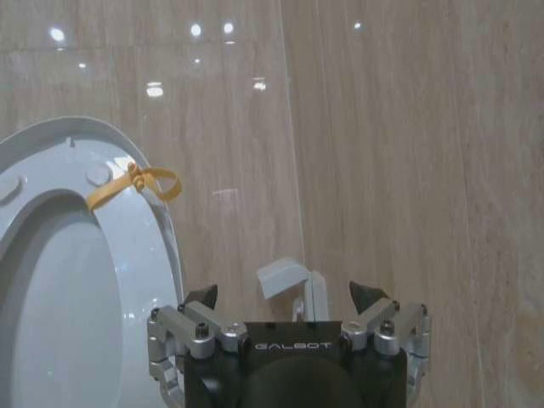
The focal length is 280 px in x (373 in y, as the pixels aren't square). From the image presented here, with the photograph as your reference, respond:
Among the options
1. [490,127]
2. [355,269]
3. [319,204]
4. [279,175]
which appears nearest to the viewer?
[490,127]

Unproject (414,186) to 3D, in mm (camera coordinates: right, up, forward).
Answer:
(170, 19, 331)

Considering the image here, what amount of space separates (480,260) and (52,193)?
0.544m

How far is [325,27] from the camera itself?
543 mm

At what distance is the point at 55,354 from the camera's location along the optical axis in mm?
395

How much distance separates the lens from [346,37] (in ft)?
1.536

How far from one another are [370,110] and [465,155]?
17.3cm

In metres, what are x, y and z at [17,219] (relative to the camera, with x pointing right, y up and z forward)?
(-0.374, -0.014, 0.398)

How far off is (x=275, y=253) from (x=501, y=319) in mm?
573

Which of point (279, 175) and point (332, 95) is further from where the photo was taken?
point (279, 175)

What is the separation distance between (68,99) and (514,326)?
2.997 feet

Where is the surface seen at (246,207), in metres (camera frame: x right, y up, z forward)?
(-0.075, -0.001, 0.769)

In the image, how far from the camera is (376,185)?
0.408m

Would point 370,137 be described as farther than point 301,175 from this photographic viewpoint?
No

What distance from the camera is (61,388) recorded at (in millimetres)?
390

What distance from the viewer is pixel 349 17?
1.483 feet

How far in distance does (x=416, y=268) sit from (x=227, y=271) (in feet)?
1.677

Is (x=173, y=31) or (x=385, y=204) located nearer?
(x=385, y=204)

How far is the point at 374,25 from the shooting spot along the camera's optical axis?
1.279 ft

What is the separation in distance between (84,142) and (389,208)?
0.471 meters

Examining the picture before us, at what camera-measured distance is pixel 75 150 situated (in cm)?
42.5

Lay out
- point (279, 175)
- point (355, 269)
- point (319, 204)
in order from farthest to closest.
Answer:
point (279, 175) → point (319, 204) → point (355, 269)

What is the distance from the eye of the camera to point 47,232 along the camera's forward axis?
0.414 meters
